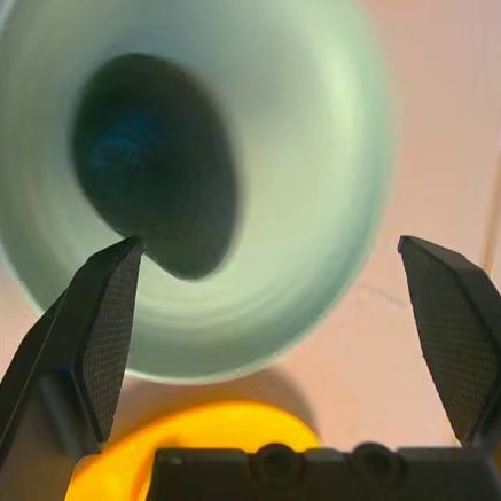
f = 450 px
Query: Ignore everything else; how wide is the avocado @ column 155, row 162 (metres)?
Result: roughly 0.067 metres
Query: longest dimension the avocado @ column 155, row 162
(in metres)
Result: roughly 0.094 metres
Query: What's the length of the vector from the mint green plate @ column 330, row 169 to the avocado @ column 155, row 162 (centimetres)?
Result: roughly 9.3 centimetres
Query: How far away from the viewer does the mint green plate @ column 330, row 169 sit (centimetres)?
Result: roughly 23.0 centimetres
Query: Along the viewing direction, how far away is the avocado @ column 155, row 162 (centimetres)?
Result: roughly 18.6 centimetres
